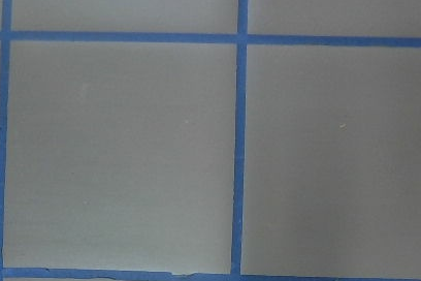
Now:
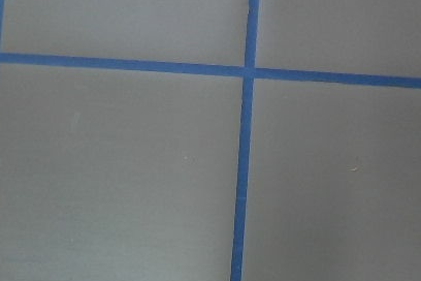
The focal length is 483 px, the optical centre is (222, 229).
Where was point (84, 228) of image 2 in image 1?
[95, 191]
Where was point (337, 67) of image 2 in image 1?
[324, 31]
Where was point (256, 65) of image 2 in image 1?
[248, 32]
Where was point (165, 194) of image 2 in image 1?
[169, 156]
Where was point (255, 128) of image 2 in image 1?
[249, 91]
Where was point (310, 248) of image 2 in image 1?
[304, 201]
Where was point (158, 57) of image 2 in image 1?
[157, 29]
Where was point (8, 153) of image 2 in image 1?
[22, 124]
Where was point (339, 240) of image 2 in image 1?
[332, 192]
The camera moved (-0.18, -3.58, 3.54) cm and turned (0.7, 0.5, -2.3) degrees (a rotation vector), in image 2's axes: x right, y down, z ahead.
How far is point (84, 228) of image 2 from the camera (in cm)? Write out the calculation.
In image 1: (95, 191)
Lens distortion: small
Without the rotation = (95, 191) rotated by (-0.7, -0.5, 2.3) degrees = (92, 192)
Parallax in y = 192 - 228 = -36 px
Pixels from centre = 192 - 229 = -37 px
Depth = (focal length × move down - pixels from centre × move ahead) / parallax = (483 × (-3.58) - (-37) × 3.54) / (-36) = (-1729.14 - (-130.98)) / (-36) = -1598.16 / (-36) = 44.4 cm
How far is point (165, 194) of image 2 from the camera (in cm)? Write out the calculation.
In image 1: (169, 156)
Lens distortion: small
Without the rotation = (169, 156) rotated by (-0.7, -0.5, 2.3) degrees = (168, 160)
Parallax in y = 160 - 194 = -34 px
Pixels from centre = 160 - 229 = -69 px
Depth = (focal length × move down - pixels from centre × move ahead) / parallax = (483 × (-3.58) - (-69) × 3.54) / (-34) = (-1729.14 - (-244.26)) / (-34) = -1484.88 / (-34) = 43.7 cm
